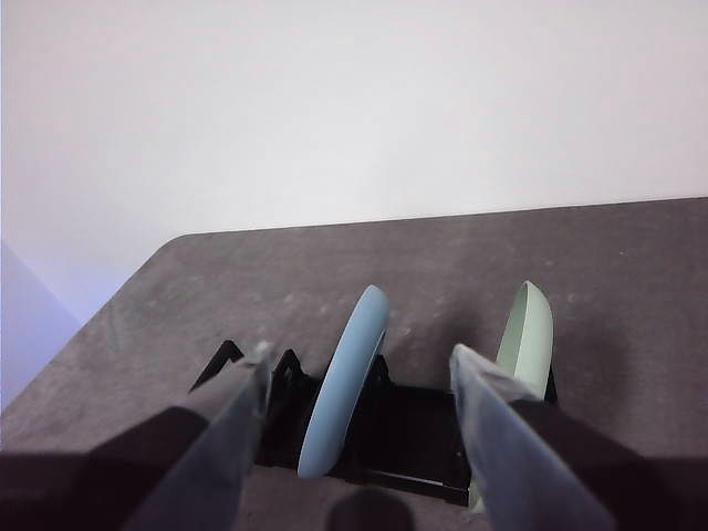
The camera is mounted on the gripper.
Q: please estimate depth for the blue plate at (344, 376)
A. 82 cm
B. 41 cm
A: B. 41 cm
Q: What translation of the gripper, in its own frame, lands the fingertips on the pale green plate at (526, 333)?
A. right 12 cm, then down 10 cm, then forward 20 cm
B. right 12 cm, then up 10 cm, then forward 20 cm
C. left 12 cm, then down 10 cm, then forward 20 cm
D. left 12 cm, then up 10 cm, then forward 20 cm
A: A. right 12 cm, then down 10 cm, then forward 20 cm
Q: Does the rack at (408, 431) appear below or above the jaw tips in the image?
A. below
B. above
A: A. below
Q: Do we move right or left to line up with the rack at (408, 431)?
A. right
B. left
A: A. right
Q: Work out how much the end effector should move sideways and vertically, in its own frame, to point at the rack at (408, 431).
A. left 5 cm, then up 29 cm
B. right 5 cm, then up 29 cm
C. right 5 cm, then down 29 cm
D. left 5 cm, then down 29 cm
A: C. right 5 cm, then down 29 cm
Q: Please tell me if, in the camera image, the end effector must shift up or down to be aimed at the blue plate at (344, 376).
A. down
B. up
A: A. down
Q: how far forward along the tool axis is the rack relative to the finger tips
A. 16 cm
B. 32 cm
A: B. 32 cm
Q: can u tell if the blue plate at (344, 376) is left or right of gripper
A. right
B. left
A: B. left
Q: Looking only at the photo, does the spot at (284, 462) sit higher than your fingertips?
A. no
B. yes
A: A. no
